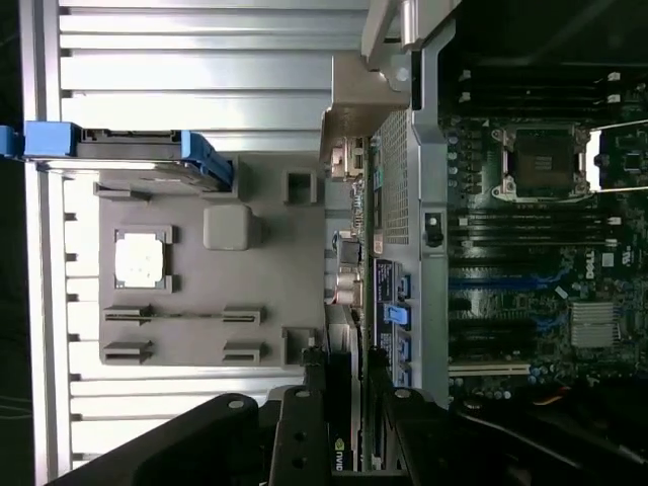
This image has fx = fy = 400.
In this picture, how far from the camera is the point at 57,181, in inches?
It's roughly 15.4 inches from the lens.
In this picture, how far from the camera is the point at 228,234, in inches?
It's roughly 9.9 inches from the lens.
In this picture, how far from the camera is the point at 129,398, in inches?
It's roughly 15.6 inches from the lens.
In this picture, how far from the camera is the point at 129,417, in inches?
It's roughly 15.6 inches from the lens.
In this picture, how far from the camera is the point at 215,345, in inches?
It's roughly 15.3 inches from the lens.
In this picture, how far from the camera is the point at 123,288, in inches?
It's roughly 14.6 inches from the lens.
